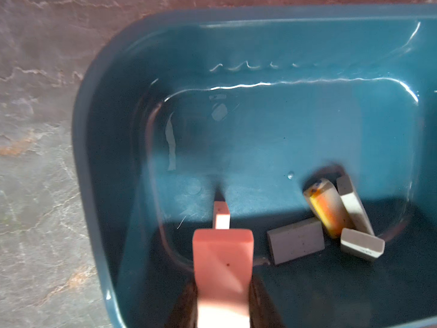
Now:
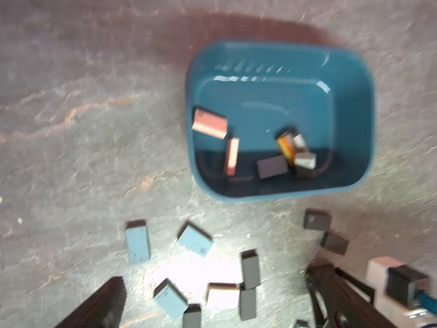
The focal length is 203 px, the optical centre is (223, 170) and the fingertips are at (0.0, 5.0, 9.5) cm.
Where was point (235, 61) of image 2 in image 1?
[224, 53]
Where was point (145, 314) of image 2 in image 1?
out of view
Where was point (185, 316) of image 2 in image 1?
out of view
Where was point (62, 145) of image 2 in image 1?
out of view
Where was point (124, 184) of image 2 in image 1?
[41, 283]
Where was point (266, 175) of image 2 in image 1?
[285, 257]
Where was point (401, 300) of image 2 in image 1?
out of view
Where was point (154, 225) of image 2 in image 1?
out of view
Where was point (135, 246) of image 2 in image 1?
out of view
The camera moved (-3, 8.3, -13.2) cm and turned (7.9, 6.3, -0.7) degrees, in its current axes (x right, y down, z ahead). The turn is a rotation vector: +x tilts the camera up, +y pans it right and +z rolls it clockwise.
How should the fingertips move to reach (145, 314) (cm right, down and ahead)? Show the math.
Match in image 1: out of view, so can't triangulate
Depth by eye ≈ 27.5 cm
Right of the camera ≈ -10.6 cm
Down from the camera ≈ 18.4 cm
From the fingertips = (right, down, depth) - fingertips = (-10.6, 18.4, 27.5) - (0.0, 5.0, 9.5) = (-10.6, 13.4, 18.0) cm
Between the fingers? no
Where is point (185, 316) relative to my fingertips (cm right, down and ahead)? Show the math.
Match in image 1: out of view, so can't triangulate
Depth by eye ≈ 27.8 cm
Right of the camera ≈ -5.2 cm
Down from the camera ≈ 18.7 cm
From the fingertips = (right, down, depth) - fingertips = (-5.2, 18.7, 27.8) - (0.0, 5.0, 9.5) = (-5.2, 13.7, 18.3) cm
Between the fingers? no
